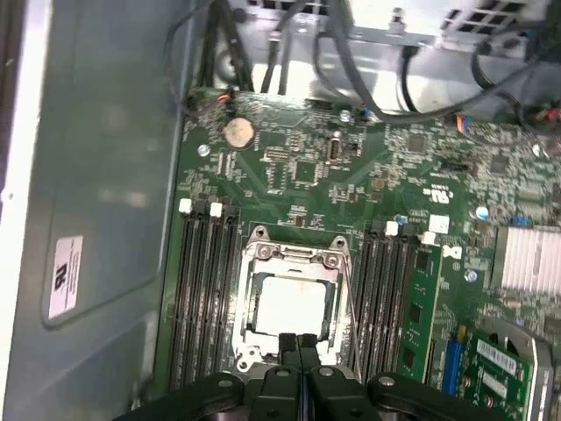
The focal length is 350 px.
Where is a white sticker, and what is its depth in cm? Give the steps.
Position in the image: (68, 247)
Edge pixels: (61, 314), (69, 237)
Apparent size = sqrt((69 - 61)^2 + (314 - 237)^2) = 77 px
True size ≈ 3.1 cm
Depth = focal length * true size / apparent size = 350 * 3.1 / 77 = 14.1 cm
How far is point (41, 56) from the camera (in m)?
0.095
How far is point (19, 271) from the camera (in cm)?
9.6
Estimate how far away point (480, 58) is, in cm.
25.2
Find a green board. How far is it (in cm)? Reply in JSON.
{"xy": [419, 174], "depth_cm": 24.0}
